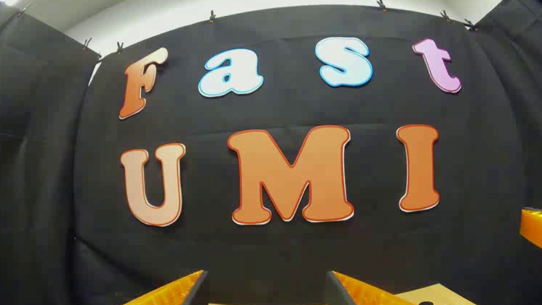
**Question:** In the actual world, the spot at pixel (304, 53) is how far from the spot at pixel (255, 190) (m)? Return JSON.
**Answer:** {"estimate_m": 0.609}

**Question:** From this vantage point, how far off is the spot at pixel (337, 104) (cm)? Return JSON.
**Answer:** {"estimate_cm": 77.2}

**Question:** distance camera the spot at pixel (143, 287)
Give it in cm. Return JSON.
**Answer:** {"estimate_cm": 73.5}

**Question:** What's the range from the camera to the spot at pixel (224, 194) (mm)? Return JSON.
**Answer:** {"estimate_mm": 748}

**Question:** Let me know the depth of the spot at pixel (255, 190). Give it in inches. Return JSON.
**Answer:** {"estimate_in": 29.0}

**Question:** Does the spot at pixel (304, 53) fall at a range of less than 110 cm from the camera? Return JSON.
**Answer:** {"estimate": true}

